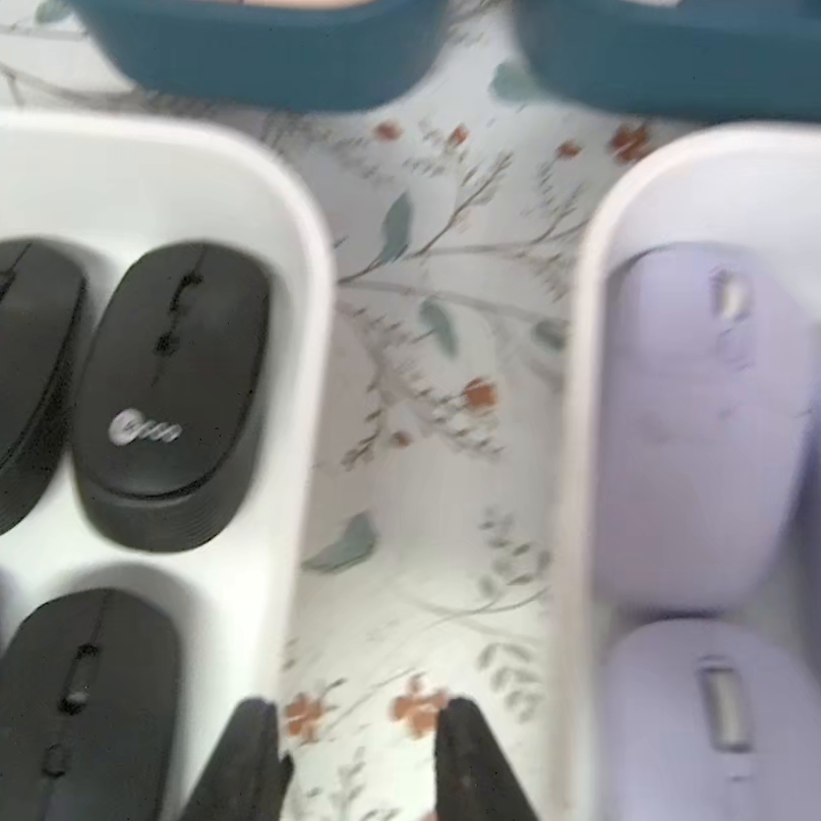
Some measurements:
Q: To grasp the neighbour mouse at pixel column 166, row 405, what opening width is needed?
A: 6 cm wide.
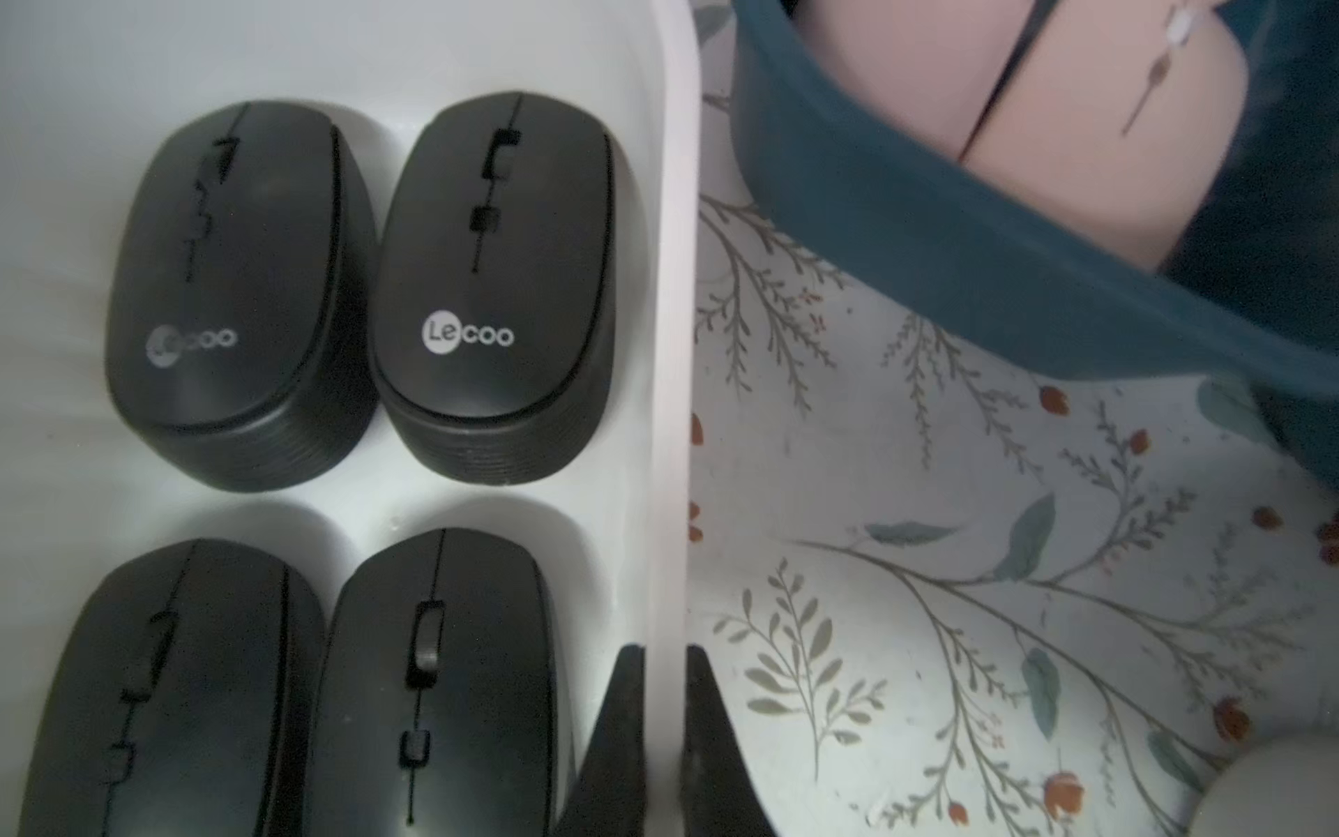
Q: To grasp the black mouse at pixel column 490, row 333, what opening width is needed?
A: 6 cm wide.
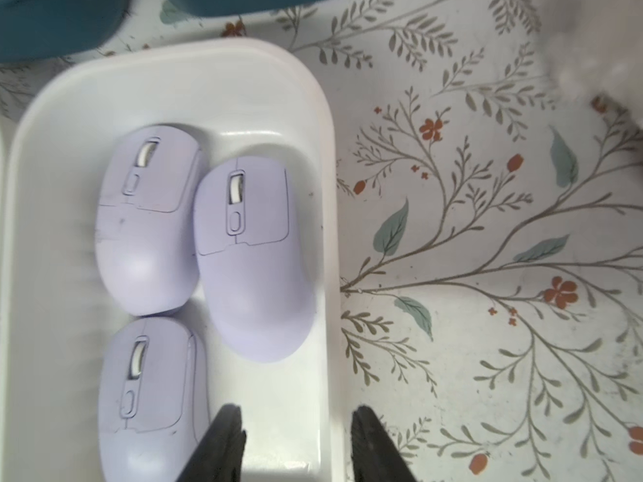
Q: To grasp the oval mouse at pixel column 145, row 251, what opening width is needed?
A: 5 cm wide.
